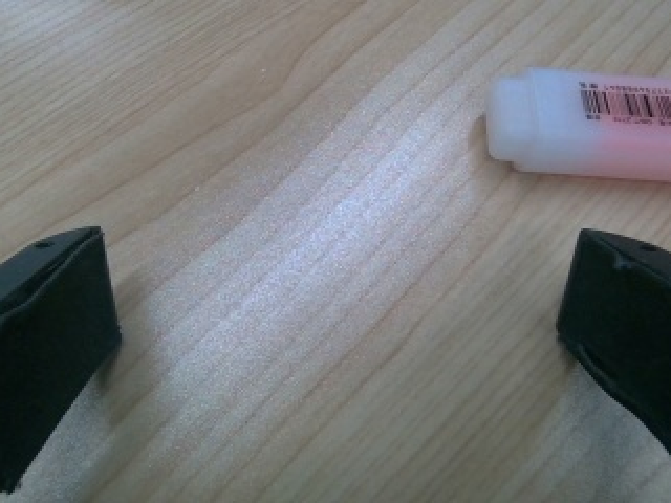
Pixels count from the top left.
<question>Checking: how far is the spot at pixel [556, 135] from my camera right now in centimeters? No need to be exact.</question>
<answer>Roughly 10 cm.</answer>
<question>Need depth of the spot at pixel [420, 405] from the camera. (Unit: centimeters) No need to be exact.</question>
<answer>Roughly 9 cm.</answer>
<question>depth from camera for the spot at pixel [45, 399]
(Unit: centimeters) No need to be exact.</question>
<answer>Roughly 6 cm.</answer>
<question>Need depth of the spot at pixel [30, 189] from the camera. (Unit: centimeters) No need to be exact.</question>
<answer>Roughly 10 cm.</answer>
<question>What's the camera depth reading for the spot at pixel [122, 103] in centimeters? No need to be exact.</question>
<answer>Roughly 12 cm.</answer>
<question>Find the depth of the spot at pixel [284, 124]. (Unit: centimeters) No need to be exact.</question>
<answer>Roughly 12 cm.</answer>
